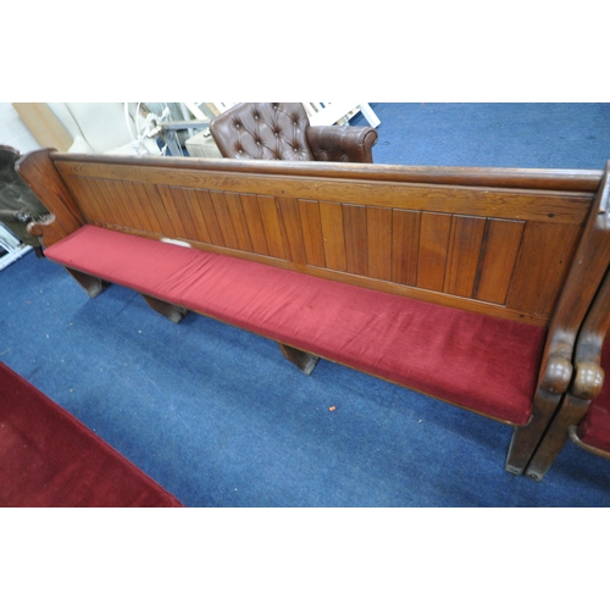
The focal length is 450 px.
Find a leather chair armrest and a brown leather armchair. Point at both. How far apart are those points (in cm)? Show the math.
Leather chair armrest: at (342, 143), depth ≈ 240.6 cm
Brown leather armchair: at (288, 136), depth ≈ 250.6 cm
Difference across the image ≈ 29.9 cm
Depth difference = 250.6 - 240.6 = 10.0 cm
Distance = √(difference across the image² + depth difference²) = √(29.9² + 10.0²) = 31.5 cm
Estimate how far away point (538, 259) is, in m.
1.276
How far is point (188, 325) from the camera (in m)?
2.272
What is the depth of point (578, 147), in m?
2.753
